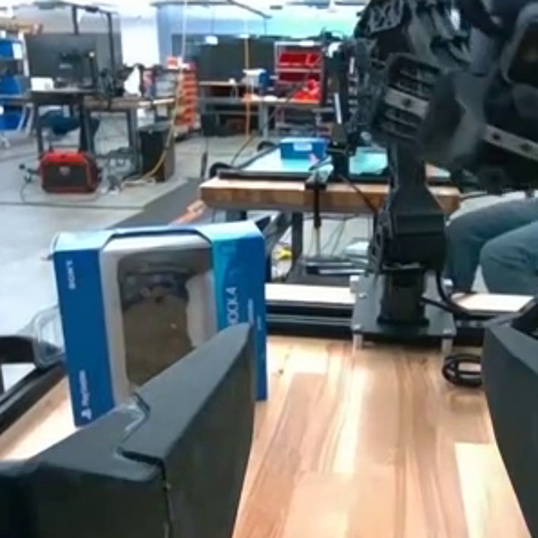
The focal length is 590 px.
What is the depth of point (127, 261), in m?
0.509
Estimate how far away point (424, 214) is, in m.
0.646
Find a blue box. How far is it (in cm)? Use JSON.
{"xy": [160, 285], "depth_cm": 52.7}
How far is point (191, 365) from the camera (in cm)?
8.6
